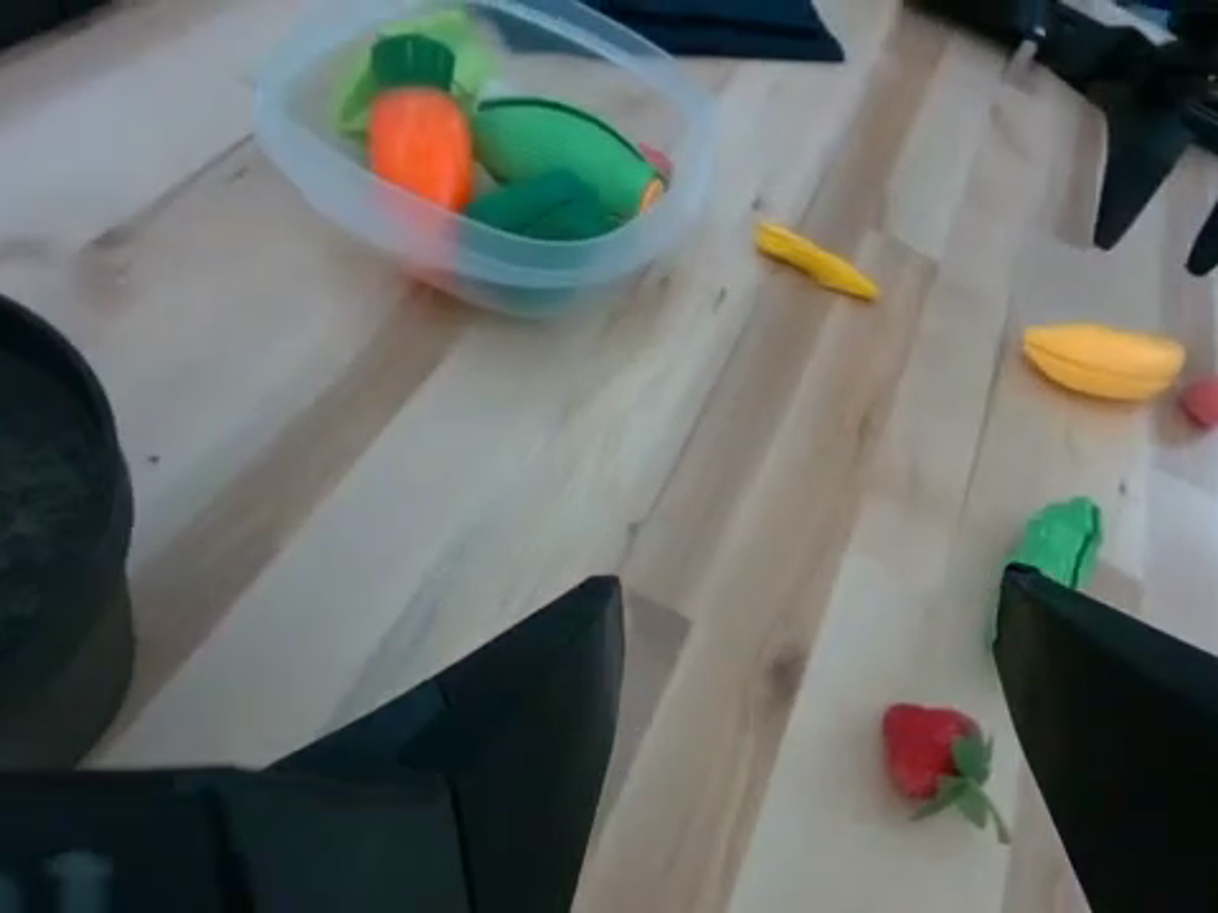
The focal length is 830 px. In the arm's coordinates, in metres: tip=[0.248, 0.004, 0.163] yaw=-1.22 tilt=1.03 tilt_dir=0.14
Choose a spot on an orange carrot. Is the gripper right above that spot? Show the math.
Orange carrot: pixel (419, 143)
Spot straight below the gripper: (570, 867)
Gap right in the image ≈ -0.098 m
Gap up in the image ≈ 0.239 m
Image right, in the arm's axes = (cos(yaw), sin(yaw)) = (cos(-1.22), sin(-1.22)) = (0.344, -0.939)
Image up, in the arm's axes = (-sin(yaw), cos(yaw)) = (0.939, 0.344)
Move = gap right × image right + gap up × image up = -0.098 × (0.344, -0.939) + 0.239 × (0.939, 0.344) = (0.191, 0.174) m
Target = tip + move = (0.248, 0.004) + (0.191, 0.174) = (0.439, 0.178) m
Distance to move = √(0.191² + 0.174²) = 0.258 m
Lined up (within 0.02 m)? 0.258 ≥ 0.02, so no
